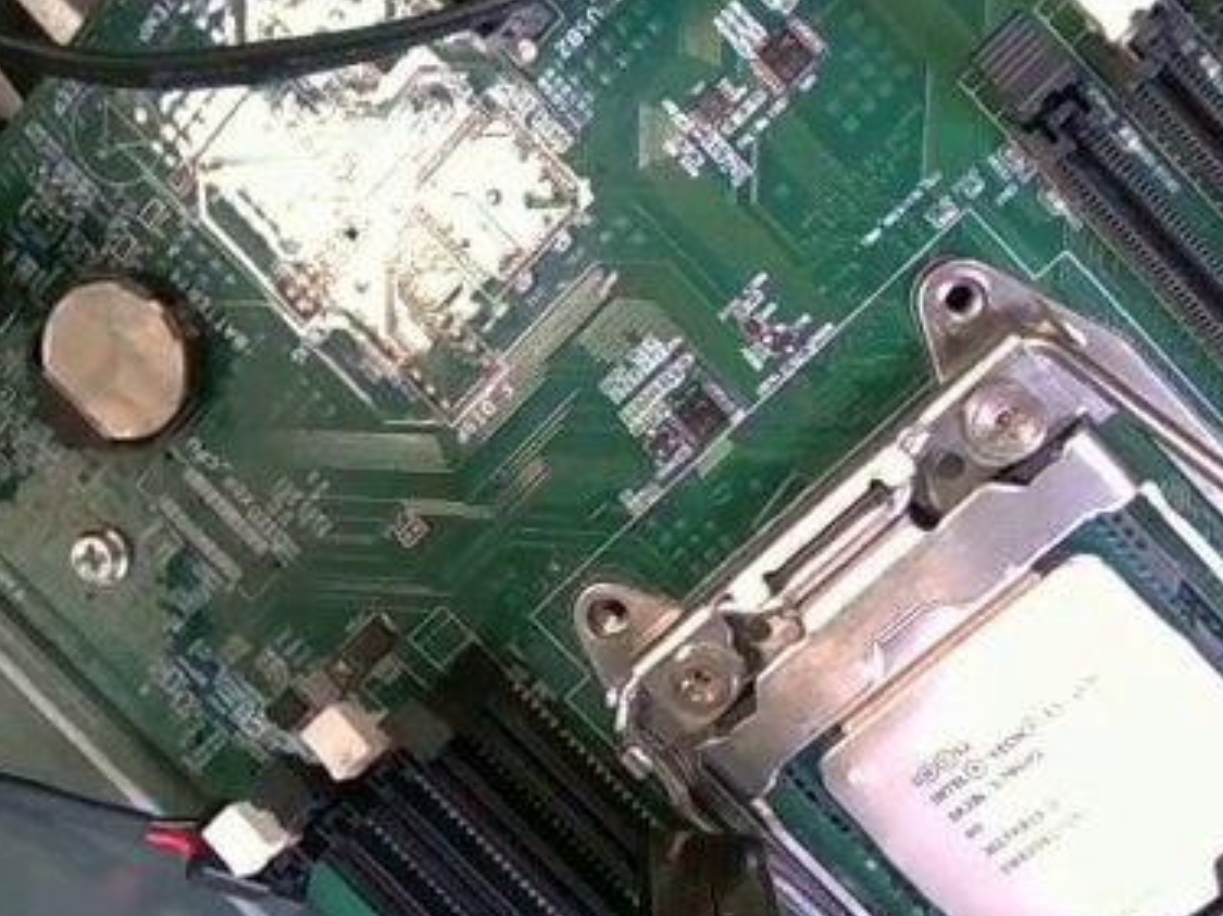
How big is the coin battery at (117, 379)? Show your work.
True size ≈ 2.1 cm
Edges: (117, 275), (117, 444)
Apparent size = 444 − 275 = 169 px
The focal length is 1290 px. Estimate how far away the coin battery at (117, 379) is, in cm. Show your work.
Distance = focal length × true size / apparent size = 1290 × 2.1 / 169 = 16.0 cm
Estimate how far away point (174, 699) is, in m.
0.18
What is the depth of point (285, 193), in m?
0.15
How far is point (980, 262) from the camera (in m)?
0.14
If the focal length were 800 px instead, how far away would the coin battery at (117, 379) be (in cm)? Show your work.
Distance = focal length × true size / apparent size = 800 × 2.1 / 169 = 9.9 cm
